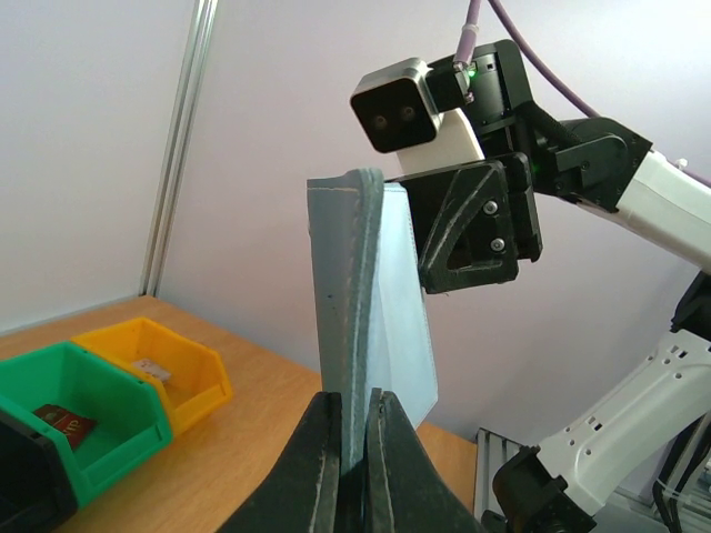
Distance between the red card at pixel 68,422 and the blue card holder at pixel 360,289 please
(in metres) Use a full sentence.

The distance from the red card at pixel 68,422 to the blue card holder at pixel 360,289 is 0.565 m.

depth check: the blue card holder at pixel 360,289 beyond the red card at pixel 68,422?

Nope

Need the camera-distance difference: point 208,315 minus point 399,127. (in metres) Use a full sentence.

The range offset of point 208,315 beyond point 399,127 is 0.657 m.

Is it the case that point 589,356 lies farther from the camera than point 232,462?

Yep

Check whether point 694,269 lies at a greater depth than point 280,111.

Nope

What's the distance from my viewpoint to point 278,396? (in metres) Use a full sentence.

In camera coordinates, point 278,396 has a depth of 0.692 m.

